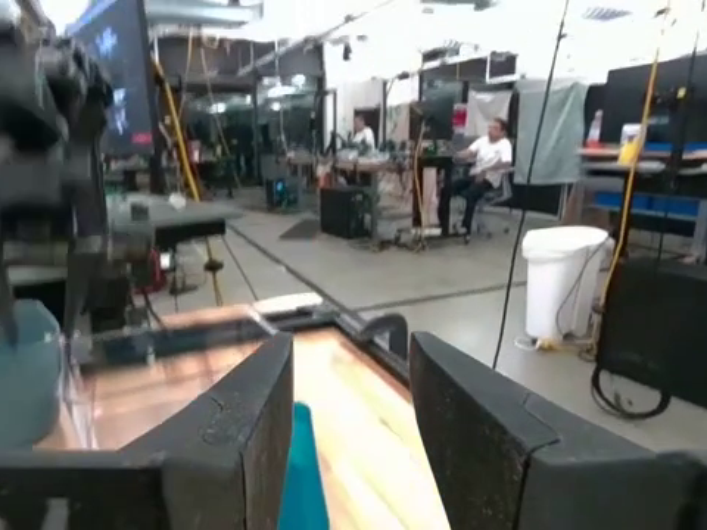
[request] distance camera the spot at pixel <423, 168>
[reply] approx. 176.5 inches
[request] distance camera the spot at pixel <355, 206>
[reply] approx. 183.0 inches
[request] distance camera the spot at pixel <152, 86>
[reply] approx. 39.4 inches
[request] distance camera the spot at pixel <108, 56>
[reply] approx. 42.0 inches
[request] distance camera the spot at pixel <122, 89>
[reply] approx. 41.3 inches
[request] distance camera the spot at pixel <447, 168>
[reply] approx. 177.0 inches
